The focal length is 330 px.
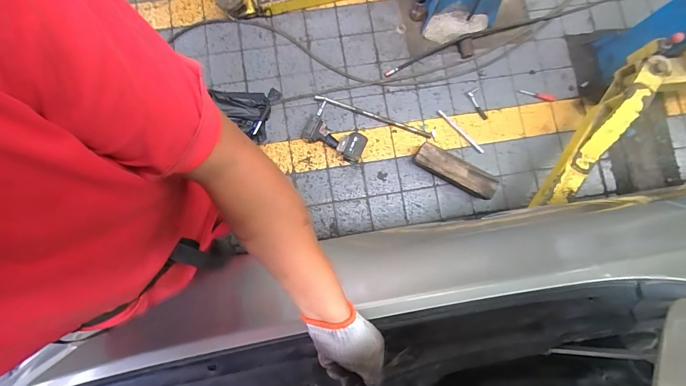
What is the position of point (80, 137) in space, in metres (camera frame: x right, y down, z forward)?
(-0.179, -0.038, 0.225)

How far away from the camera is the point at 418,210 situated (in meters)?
1.448

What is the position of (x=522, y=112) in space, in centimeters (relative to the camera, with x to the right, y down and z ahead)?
(81.7, -36.7, 149.7)

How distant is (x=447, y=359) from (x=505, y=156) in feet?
4.012

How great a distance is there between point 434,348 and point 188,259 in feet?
1.243

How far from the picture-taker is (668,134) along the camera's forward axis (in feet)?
4.914

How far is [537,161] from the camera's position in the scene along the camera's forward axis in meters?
1.473

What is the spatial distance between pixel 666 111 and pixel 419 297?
1781mm

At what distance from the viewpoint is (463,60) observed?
1.518 metres

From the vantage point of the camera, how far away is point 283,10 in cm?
161.0

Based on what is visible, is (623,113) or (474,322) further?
(623,113)

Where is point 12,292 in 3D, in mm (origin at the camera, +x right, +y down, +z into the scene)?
(-249, 75, 248)

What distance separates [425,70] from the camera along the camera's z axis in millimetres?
1534

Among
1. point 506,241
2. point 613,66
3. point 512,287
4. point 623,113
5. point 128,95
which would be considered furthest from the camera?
point 613,66

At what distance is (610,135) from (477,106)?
506 millimetres

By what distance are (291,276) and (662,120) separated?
1.936 metres

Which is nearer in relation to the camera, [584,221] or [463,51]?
[584,221]

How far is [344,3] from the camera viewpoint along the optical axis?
5.347 feet

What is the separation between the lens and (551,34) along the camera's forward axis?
5.087 ft

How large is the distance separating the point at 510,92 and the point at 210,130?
155.6cm

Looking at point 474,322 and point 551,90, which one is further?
point 551,90

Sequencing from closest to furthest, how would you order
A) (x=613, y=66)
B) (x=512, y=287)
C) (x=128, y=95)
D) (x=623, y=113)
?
(x=128, y=95)
(x=512, y=287)
(x=623, y=113)
(x=613, y=66)

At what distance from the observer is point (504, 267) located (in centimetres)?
51.0
